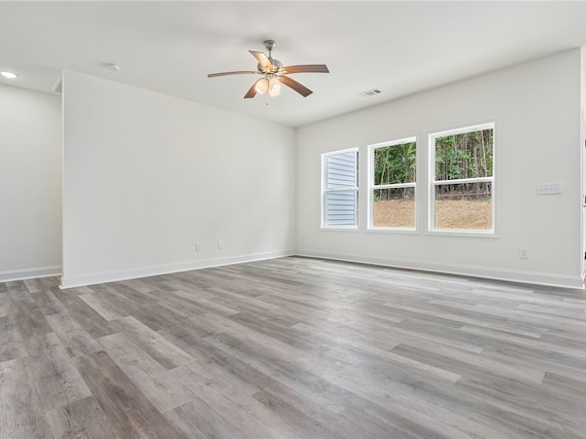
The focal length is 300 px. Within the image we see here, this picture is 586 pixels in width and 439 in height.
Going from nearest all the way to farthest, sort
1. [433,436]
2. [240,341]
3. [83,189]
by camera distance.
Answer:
[433,436] < [240,341] < [83,189]

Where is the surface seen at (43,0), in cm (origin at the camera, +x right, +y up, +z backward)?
(-211, 186, -254)

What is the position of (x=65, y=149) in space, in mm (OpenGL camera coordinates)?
(-2847, 876, -3750)

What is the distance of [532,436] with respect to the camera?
122cm

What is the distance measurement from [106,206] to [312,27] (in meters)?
3.39

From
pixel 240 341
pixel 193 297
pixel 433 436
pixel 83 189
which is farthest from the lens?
pixel 83 189

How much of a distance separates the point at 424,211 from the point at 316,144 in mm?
2619

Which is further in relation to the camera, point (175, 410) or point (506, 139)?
point (506, 139)

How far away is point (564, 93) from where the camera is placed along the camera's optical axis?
360 cm

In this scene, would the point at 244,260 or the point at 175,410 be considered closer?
the point at 175,410

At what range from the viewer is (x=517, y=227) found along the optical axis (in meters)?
3.92

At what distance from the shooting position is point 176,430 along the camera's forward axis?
124cm

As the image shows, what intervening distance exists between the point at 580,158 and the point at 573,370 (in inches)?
115

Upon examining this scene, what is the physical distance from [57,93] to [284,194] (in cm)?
412

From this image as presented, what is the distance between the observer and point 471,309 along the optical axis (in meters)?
2.81

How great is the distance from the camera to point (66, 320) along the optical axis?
2562 mm

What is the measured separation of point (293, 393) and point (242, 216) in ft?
14.3

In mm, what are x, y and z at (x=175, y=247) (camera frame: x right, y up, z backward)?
(-1852, -438, -4747)

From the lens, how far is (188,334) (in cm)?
225

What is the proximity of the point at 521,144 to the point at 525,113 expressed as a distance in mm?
384

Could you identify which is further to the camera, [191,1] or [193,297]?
[193,297]

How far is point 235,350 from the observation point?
78.4 inches

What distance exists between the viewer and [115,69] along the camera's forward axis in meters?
3.79
